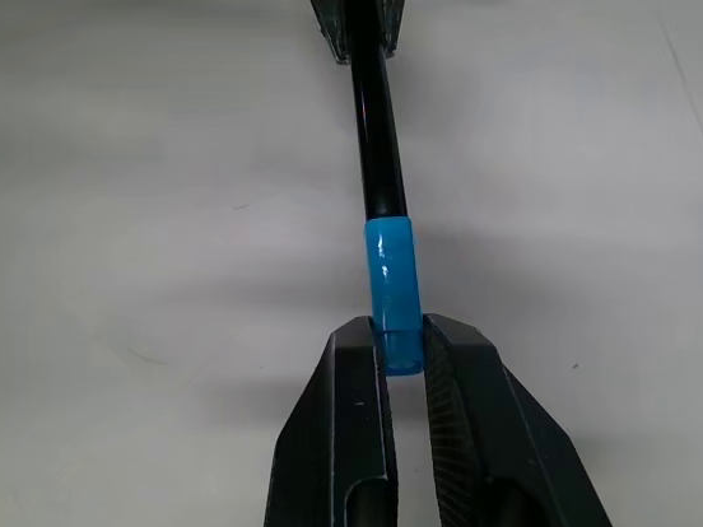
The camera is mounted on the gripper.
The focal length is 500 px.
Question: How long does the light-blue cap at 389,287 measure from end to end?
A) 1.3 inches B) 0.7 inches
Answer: A)

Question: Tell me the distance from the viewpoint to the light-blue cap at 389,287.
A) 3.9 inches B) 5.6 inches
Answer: A)

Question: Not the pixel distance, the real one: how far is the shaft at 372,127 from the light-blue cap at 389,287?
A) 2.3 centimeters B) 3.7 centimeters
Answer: B)

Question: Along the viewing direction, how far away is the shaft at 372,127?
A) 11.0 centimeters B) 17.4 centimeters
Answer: A)

